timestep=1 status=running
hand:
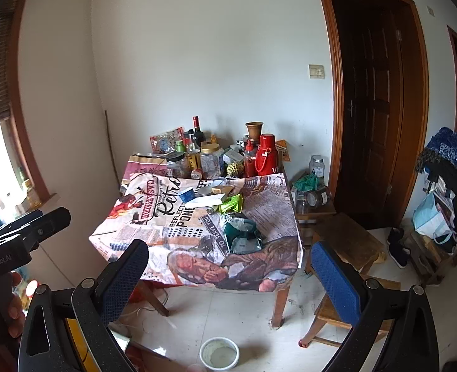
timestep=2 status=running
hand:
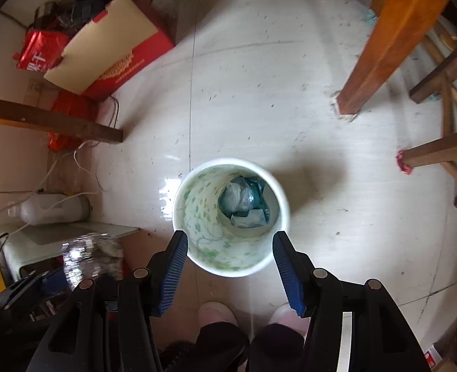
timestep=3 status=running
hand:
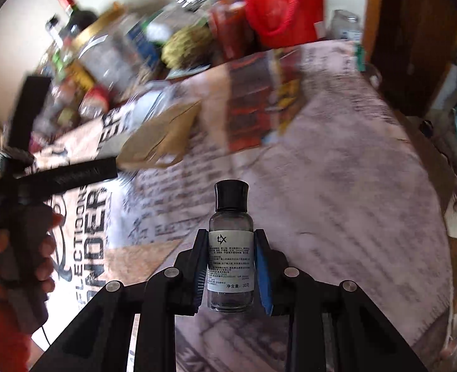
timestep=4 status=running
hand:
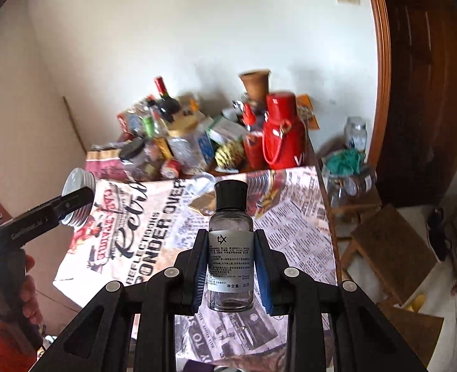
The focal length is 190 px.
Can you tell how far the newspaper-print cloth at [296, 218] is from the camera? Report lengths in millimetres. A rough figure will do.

approximately 379 millimeters

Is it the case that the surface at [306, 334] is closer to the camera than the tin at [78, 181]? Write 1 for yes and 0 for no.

1

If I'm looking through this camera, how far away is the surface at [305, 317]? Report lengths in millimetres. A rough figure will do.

approximately 51 millimeters

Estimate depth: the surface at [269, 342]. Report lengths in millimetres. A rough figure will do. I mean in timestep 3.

approximately 117 millimeters

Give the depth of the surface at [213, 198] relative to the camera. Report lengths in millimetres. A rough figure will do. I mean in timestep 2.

approximately 400 millimeters

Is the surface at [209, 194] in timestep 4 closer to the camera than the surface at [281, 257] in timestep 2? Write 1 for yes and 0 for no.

0

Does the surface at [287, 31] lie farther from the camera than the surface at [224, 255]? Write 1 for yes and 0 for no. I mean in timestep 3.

1

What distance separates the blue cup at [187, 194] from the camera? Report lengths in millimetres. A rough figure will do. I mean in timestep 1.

approximately 730 millimeters

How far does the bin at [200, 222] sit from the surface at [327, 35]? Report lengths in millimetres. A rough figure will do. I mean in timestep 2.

approximately 618 millimeters

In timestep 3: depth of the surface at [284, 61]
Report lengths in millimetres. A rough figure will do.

approximately 225 millimeters

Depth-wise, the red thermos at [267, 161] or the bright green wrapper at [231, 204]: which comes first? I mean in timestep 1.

the bright green wrapper

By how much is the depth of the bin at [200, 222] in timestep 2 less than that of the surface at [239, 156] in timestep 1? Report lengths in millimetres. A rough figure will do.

654 millimeters

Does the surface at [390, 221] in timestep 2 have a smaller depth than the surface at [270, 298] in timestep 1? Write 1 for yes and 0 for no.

1

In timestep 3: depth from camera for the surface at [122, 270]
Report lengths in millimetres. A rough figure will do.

approximately 171 millimeters

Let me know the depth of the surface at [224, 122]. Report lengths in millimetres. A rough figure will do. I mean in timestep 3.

approximately 211 millimeters

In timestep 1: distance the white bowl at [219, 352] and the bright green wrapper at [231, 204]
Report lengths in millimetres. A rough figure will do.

approximately 813 millimeters

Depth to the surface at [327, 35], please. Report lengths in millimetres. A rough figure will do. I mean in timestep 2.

approximately 384 millimeters

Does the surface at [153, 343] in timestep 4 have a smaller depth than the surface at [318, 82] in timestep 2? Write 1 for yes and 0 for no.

1

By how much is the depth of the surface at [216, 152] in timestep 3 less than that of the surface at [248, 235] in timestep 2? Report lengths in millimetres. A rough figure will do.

214 millimeters

